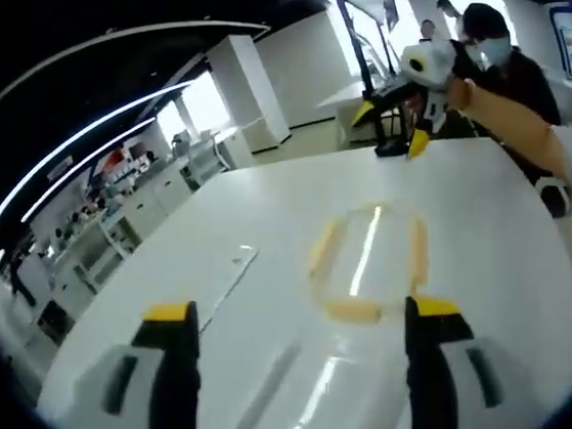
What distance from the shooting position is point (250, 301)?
0.320m

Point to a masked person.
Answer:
[495, 49]

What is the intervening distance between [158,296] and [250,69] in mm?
5032

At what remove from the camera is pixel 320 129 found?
4.407 meters

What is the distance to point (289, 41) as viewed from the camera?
3927 mm

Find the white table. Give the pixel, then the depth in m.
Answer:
[479, 194], 0.278 m

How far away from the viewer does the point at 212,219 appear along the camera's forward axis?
0.629 metres

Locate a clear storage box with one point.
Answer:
(369, 260)

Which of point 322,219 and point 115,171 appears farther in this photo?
point 115,171

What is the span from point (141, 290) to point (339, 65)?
5150mm

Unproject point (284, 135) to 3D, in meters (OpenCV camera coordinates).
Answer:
(-0.038, -1.852, 4.856)

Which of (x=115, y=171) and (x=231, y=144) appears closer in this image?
(x=231, y=144)

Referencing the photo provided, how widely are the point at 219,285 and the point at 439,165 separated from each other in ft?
1.779

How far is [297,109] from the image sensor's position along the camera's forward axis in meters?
4.916

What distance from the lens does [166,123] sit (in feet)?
18.290

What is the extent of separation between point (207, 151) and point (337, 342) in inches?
115.29

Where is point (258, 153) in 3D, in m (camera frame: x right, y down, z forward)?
(-0.623, -1.355, 4.634)

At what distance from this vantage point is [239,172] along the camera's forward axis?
0.940m

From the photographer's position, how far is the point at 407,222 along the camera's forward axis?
0.320 m

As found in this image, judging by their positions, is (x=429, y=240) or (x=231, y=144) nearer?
(x=429, y=240)
